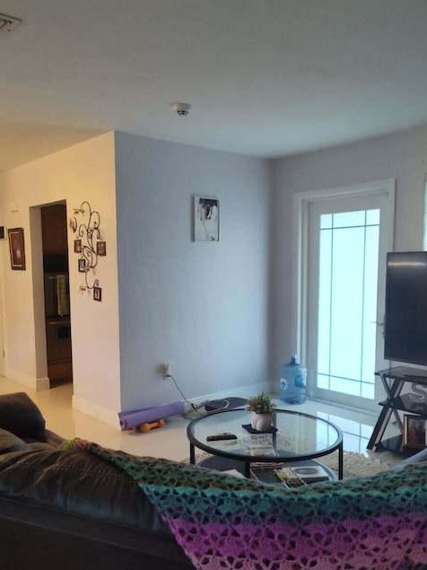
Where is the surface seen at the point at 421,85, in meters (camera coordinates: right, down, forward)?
(1.24, -1.18, 3.14)

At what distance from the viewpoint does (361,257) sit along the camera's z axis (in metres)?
4.70

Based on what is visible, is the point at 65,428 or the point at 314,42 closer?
the point at 314,42

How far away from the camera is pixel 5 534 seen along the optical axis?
45.7 inches

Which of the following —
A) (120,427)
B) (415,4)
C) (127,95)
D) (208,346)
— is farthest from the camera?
(208,346)

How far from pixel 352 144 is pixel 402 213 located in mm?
807

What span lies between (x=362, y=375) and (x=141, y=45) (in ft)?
11.4

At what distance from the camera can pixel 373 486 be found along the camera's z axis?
1.12 metres

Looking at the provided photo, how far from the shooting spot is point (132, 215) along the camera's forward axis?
4.19 m

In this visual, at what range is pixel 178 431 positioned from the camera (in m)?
4.11

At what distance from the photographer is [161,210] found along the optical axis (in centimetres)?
440

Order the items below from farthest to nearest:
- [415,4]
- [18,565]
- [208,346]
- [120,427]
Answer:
[208,346]
[120,427]
[415,4]
[18,565]

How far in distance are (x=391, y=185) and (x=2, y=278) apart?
14.5 ft

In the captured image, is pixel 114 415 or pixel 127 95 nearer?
pixel 127 95

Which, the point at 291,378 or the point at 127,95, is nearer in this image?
the point at 127,95

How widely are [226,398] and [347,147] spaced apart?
8.22ft

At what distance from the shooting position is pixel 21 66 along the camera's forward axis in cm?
266

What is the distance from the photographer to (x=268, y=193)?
17.6 ft

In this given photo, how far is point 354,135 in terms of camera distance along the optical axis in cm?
434

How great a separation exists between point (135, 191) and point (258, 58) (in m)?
1.83

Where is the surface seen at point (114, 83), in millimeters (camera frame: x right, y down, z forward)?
(-573, -1153, 2953)

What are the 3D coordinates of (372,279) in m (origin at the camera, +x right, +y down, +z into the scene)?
(1.43, -0.04, 4.60)

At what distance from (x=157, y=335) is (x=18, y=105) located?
2093 mm
